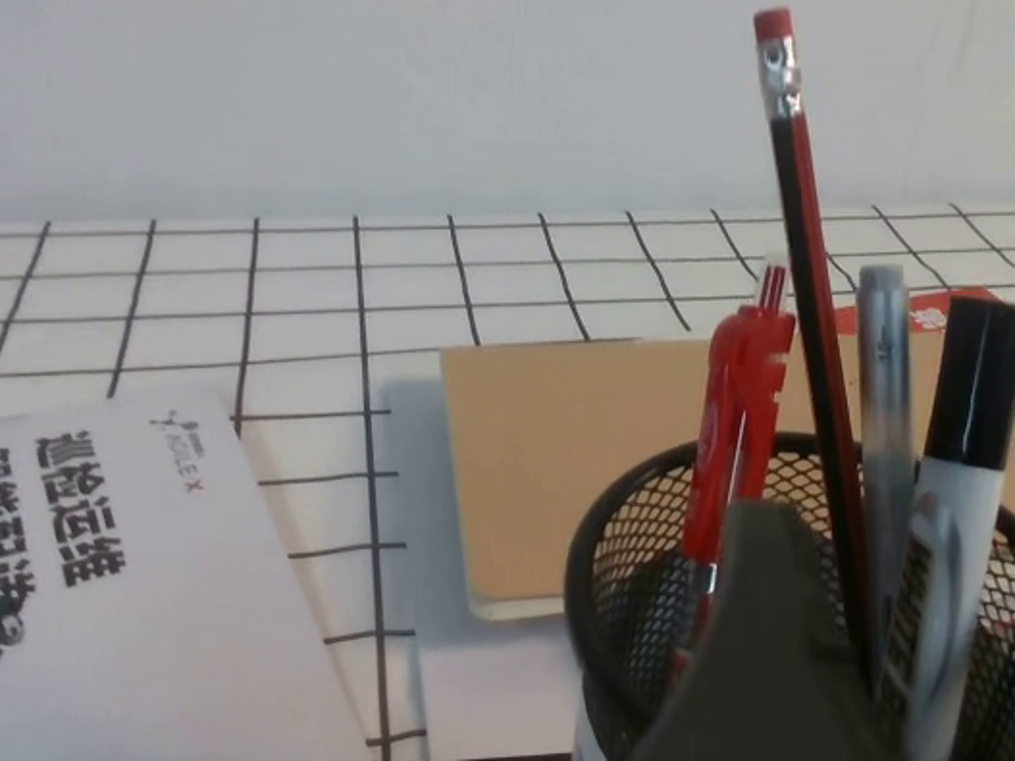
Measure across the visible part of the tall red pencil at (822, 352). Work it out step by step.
Actual span ≈ 12.4 cm
Edge pixels: (769, 10), (869, 648)
Span in the image = √((869 − 769)² + (648 − 10)²) = 646 px
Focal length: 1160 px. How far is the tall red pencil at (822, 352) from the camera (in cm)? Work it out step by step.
Depth = focal length × actual span / span in the image = 1160 × 12.4 / 646 = 22.3 cm
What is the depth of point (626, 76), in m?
0.592
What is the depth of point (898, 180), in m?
0.660
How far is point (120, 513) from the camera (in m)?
0.390
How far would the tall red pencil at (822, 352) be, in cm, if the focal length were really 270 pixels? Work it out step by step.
Depth = focal length × actual span / span in the image = 270 × 12.4 / 646 = 5.2 cm
